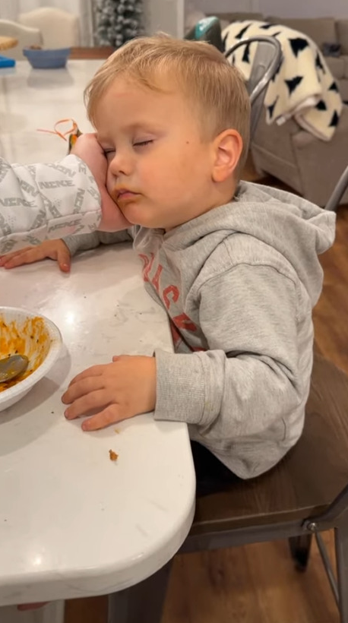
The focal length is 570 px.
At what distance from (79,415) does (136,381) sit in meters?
0.06

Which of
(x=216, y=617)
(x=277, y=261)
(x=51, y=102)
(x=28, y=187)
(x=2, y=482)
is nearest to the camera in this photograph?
(x=2, y=482)

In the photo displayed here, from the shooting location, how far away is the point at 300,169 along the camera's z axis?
2875mm

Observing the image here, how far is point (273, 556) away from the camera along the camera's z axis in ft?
4.24

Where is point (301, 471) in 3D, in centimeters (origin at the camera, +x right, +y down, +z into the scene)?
(17, 22, 77)

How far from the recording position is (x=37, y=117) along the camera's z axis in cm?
133

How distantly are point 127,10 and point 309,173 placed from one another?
228 cm

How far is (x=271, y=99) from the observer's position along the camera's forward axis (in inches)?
103

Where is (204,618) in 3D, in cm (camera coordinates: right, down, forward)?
(6, 62, 118)

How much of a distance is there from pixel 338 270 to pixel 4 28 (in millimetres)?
2130

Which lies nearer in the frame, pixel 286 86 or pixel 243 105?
pixel 243 105

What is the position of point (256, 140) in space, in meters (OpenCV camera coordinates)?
(0.49, -1.01, 3.28)

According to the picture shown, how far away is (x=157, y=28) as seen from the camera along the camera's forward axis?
4596mm

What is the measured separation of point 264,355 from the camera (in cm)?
57

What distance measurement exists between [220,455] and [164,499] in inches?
12.6

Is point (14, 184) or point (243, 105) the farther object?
point (243, 105)

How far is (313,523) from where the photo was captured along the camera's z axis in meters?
0.74

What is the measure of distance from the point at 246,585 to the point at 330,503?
0.61 metres

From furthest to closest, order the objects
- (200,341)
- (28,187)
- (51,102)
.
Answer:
1. (51,102)
2. (200,341)
3. (28,187)

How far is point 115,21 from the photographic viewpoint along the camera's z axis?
13.8 ft

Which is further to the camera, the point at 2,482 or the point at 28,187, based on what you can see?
the point at 28,187

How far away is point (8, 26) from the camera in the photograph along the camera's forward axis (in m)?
2.94

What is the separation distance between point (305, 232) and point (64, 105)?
3.19 feet
